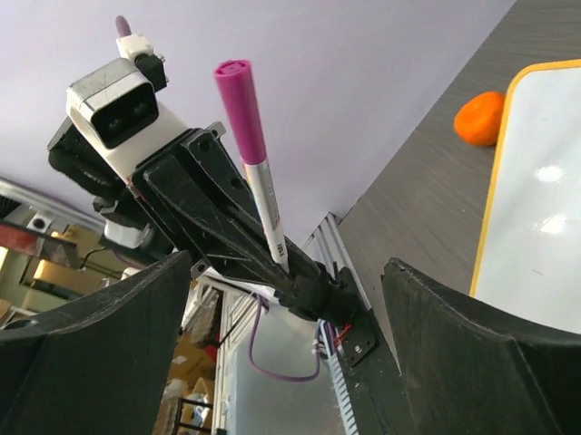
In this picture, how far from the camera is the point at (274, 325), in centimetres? about 86.5 cm
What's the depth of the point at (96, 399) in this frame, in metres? about 0.073 m
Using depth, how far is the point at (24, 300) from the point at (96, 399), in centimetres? about 392.4 cm
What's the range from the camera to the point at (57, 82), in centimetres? about 68.1 cm
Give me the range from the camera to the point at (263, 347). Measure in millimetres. about 860 mm
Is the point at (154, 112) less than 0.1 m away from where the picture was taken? no
